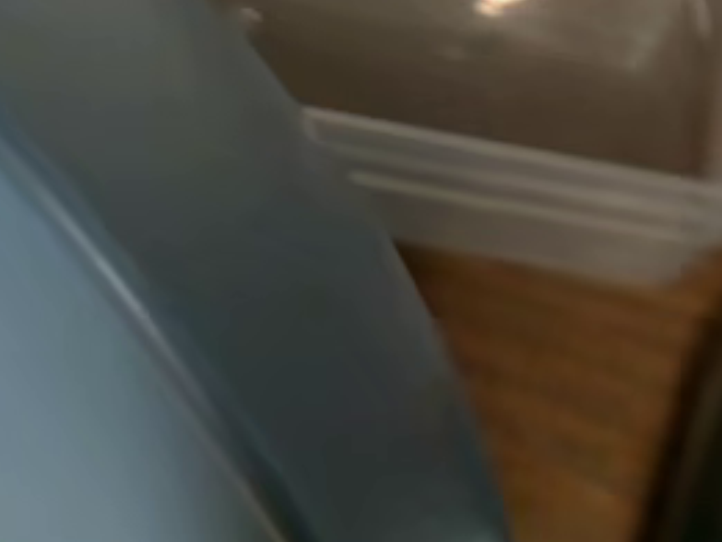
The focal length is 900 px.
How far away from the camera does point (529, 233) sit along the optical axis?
0.799 feet

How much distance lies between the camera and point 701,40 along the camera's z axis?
0.886 feet

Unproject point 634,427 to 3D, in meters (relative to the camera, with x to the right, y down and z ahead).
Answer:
(0.077, 0.044, 0.244)

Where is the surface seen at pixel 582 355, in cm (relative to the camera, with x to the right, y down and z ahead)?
(6.3, 2.4, 25.1)

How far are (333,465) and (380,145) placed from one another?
11.5 centimetres

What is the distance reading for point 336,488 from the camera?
6.2cm

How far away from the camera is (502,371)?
0.253 metres

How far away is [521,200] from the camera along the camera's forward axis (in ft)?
0.569

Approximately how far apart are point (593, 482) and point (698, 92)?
12.3 centimetres

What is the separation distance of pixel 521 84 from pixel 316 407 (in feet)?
0.738

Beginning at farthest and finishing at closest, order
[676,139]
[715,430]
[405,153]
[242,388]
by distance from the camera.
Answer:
1. [676,139]
2. [715,430]
3. [405,153]
4. [242,388]

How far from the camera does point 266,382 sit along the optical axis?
0.062 metres

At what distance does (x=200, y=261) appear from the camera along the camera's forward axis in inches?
2.48

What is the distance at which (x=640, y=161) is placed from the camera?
0.861ft

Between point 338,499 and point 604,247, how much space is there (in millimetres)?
194

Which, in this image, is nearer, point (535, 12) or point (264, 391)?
point (264, 391)

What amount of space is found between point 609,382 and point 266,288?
199 millimetres

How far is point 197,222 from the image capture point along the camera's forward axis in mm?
65

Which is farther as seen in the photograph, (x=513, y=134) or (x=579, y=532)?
(x=513, y=134)

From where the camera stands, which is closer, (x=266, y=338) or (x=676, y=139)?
(x=266, y=338)

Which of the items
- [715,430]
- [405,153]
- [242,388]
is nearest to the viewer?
[242,388]

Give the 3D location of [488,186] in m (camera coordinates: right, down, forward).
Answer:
(0.024, -0.016, 0.169)
